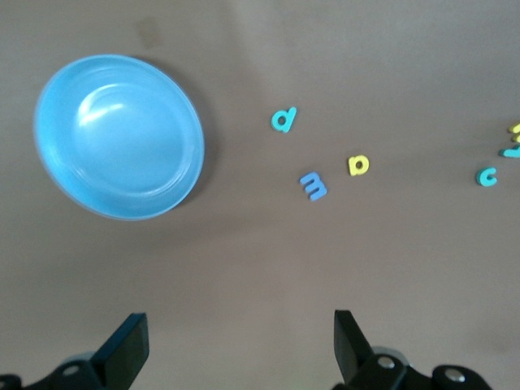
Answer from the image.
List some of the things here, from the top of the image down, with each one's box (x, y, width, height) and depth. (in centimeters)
blue plate: [34, 54, 170, 166]; 39.3 cm
turquoise letter: [271, 106, 26, 27]; 38.8 cm
yellow letter: [348, 155, 22, 21]; 41.5 cm
turquoise letter: [476, 167, 21, 20]; 41.6 cm
blue letter m: [300, 172, 27, 30]; 42.1 cm

